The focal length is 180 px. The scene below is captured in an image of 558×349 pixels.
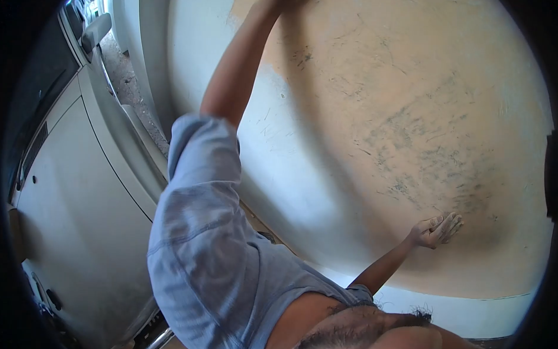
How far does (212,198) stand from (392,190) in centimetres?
36.6

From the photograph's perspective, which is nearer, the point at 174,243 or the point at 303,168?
the point at 174,243

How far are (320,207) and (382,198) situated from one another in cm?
27.2

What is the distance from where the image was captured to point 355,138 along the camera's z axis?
0.339 m

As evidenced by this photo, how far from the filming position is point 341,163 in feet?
1.375

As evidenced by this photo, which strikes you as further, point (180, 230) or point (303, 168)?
point (303, 168)

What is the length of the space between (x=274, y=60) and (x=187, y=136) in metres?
0.241

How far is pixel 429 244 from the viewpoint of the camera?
28.0 centimetres

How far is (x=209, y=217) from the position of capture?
0.170 metres

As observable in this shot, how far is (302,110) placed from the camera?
0.391m

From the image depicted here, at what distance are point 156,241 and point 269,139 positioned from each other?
1.532 ft

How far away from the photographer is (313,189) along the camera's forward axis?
58.3 centimetres

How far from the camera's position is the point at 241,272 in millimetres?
164

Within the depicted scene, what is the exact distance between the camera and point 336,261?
0.944 metres

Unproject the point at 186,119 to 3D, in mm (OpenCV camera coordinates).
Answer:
(-137, -81, 233)

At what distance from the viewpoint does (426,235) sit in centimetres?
28.7

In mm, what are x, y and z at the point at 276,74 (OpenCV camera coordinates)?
(-7, -219, 354)

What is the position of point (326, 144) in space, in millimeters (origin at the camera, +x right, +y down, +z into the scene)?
(111, -71, 414)

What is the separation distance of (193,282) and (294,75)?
1.230 feet

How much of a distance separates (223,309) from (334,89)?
35.8cm
